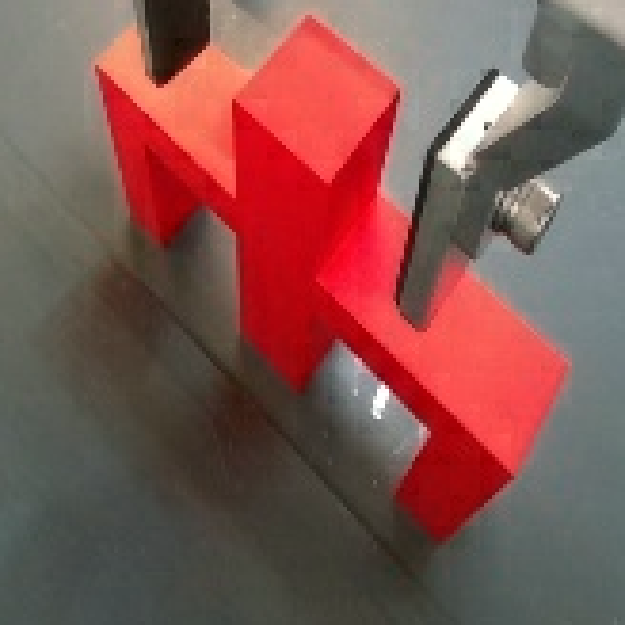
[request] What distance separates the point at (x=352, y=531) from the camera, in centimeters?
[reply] roughly 19.6 cm
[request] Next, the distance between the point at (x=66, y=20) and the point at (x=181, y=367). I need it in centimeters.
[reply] roughly 16.7 cm
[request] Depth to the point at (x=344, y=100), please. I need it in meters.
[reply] roughly 0.147 m
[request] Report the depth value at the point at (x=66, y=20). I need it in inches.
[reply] roughly 11.2 in
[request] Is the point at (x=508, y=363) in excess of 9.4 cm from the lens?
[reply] yes
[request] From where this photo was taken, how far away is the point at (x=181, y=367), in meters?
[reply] roughly 0.204 m
